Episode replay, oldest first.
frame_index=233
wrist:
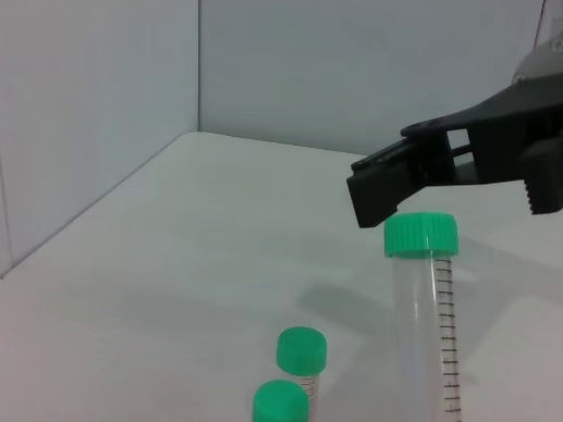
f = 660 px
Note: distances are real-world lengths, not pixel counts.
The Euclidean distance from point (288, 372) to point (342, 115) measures 56.3 cm.
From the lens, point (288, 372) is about 27.1 cm away.
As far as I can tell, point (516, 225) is 66.1 cm from the camera.
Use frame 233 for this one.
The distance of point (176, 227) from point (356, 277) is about 17.0 cm.
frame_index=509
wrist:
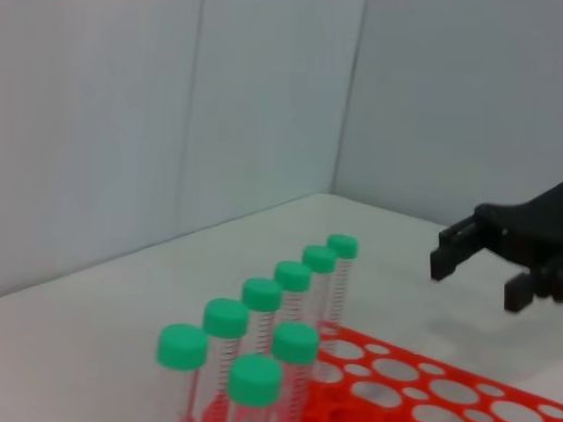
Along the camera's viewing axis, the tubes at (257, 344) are 34.6 cm out.
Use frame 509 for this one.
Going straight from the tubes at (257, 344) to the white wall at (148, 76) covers 35.8 cm.
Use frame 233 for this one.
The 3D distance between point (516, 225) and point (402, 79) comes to 21.5 cm.
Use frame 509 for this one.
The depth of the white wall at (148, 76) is 62.2 cm.
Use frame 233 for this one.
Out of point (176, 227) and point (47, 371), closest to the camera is point (47, 371).
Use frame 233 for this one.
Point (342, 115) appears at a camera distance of 79.9 cm.
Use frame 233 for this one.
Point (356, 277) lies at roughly 55.0 cm from the camera.
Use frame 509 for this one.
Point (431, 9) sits 91.6 cm from the camera.
